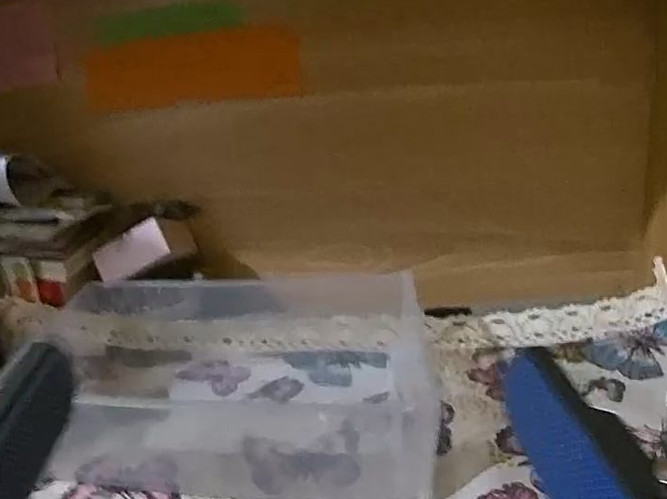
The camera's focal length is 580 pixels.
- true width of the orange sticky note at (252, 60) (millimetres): 62
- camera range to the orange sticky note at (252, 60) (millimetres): 496
